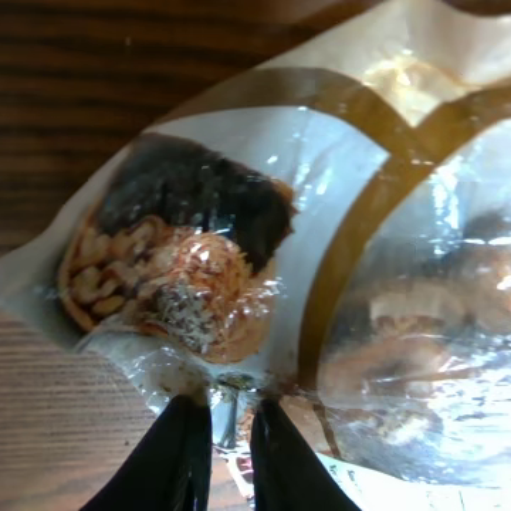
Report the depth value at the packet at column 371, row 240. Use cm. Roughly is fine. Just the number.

7

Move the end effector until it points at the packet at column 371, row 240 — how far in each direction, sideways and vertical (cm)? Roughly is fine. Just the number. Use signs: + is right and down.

(2, -4)

